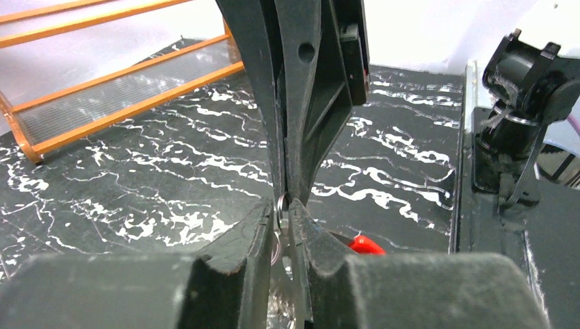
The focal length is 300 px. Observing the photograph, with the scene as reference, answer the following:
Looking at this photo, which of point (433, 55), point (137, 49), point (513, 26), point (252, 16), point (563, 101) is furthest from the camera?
point (137, 49)

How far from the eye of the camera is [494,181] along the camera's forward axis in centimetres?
36.5

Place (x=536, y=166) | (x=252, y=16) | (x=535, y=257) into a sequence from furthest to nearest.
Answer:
(x=536, y=166) > (x=535, y=257) > (x=252, y=16)

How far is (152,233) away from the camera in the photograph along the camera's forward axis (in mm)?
338

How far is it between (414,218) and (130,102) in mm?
518

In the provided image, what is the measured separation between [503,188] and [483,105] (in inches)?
8.38

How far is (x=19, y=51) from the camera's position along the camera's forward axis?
0.52 meters

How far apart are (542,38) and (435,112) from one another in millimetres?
195

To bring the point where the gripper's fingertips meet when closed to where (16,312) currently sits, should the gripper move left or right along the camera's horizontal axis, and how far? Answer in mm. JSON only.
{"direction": "left", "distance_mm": 25}

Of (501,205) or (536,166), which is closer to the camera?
(501,205)

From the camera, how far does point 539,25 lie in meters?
0.30

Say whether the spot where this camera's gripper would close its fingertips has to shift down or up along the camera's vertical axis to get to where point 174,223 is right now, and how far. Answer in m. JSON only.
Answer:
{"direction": "down", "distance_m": 0.048}

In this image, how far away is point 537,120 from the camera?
336 mm

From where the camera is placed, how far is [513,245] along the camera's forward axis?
0.31m

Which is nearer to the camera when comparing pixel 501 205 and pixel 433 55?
pixel 501 205

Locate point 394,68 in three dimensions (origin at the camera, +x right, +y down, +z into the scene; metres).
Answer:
(0.233, -0.209, 0.621)

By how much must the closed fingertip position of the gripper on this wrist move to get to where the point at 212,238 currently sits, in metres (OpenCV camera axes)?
(-0.078, 0.061, 0.180)

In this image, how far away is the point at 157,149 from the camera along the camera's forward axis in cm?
45.3

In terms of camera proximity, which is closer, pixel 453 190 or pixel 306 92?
pixel 306 92

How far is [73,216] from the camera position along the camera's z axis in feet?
1.19

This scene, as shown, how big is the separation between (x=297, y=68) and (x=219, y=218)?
249 millimetres

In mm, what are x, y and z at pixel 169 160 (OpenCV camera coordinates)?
(-167, -11, 431)

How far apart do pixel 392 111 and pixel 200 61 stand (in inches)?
17.31

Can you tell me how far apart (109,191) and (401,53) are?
0.62m

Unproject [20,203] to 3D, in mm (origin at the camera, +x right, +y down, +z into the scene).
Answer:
(-345, 48, 381)

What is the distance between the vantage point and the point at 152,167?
42.1cm

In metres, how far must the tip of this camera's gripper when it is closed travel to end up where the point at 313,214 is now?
0.20
